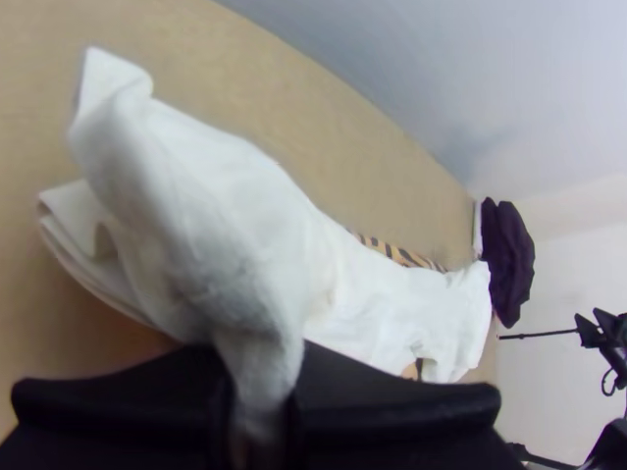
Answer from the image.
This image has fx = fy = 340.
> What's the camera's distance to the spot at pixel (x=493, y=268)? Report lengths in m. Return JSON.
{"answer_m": 0.725}
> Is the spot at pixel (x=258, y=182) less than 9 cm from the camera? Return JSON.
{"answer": false}
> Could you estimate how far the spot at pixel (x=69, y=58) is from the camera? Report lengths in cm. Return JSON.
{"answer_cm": 15.9}
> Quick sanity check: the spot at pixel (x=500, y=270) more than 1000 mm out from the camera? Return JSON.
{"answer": false}
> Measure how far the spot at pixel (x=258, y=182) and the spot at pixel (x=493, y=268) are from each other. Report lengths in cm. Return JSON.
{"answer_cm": 76.0}
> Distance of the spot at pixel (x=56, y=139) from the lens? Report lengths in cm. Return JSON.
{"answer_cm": 15.0}
